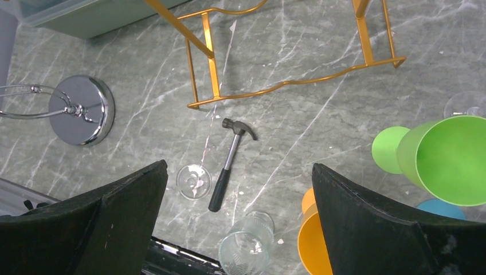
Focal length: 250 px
**Question:** Suppose another picture is butted against this photo's right edge. Is the green cup at pixel (x=434, y=153) nearer that shared border than the opposite edge?
**Answer:** Yes.

**Question:** Turned a quarter turn counterclockwise, would the hammer at pixel (x=236, y=126) sit above the green cup at pixel (x=434, y=153) in the picture?
**Answer:** No.

